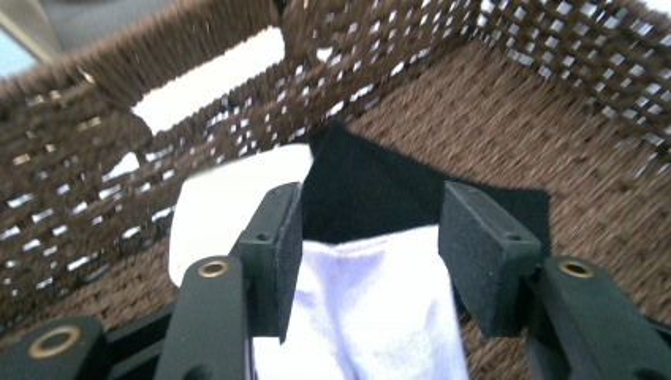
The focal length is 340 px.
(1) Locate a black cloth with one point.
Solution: (379, 186)
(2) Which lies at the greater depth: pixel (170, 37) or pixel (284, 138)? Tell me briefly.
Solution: Pixel (284, 138), by depth.
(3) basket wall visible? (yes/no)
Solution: Yes.
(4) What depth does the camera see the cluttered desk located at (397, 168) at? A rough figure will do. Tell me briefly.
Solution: I don't see any cluttered desk in this image.
